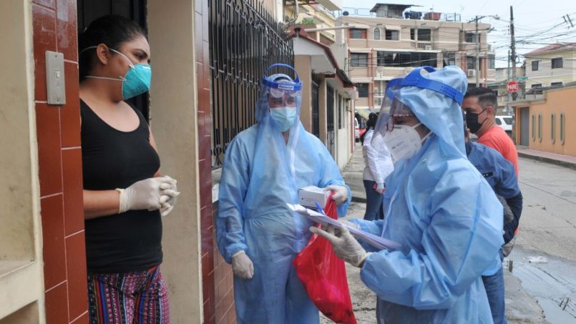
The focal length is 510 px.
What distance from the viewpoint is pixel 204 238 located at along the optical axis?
10.3 feet

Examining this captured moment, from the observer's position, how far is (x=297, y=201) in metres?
3.05

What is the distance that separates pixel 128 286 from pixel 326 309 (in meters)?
1.22

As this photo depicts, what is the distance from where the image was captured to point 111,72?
6.92 feet

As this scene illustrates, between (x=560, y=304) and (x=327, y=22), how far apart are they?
796 inches

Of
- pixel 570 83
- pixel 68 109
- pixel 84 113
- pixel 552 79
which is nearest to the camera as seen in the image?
pixel 68 109

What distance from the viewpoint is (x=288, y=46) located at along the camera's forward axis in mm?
6574

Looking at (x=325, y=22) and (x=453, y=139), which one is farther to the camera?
(x=325, y=22)

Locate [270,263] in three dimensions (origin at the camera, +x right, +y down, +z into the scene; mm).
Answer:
(-102, 597, 2977)

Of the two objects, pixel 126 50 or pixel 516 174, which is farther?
pixel 516 174

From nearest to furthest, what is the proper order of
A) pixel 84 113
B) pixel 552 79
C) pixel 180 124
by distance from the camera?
1. pixel 84 113
2. pixel 180 124
3. pixel 552 79

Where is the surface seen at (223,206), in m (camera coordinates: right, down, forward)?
(-0.38, 0.27, 3.02)

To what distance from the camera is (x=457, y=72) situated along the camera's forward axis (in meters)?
2.12

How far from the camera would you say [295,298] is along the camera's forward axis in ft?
10.1

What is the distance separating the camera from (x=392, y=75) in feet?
176

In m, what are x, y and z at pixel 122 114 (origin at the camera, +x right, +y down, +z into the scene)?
(-0.70, -0.20, 2.16)

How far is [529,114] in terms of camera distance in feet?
86.5

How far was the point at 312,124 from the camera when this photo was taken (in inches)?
405

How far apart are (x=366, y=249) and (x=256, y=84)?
3.04 metres

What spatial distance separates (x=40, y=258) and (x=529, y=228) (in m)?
8.23

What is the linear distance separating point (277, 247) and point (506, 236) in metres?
1.44

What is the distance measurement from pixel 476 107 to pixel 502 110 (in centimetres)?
6109

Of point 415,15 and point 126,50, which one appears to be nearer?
point 126,50
